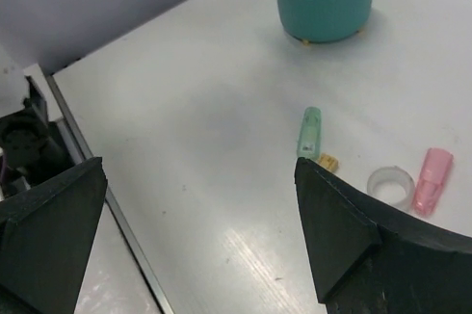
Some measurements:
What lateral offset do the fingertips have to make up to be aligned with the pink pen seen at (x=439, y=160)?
Right by 260 mm
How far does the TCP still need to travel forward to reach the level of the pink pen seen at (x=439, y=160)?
158 mm
